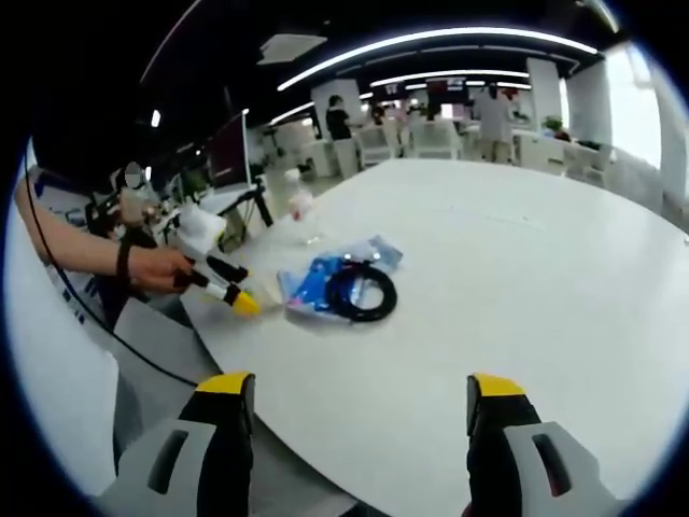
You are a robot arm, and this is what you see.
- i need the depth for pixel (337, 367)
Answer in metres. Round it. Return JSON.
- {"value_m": 0.27}
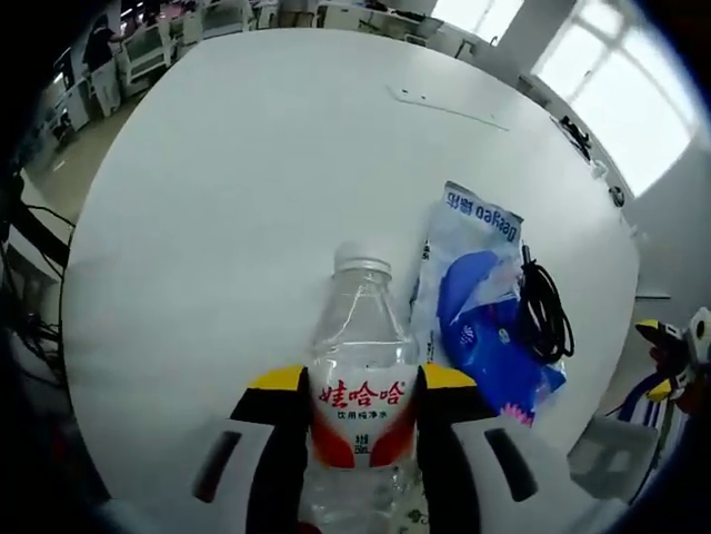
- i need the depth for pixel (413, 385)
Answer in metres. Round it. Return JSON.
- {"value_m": 0.09}
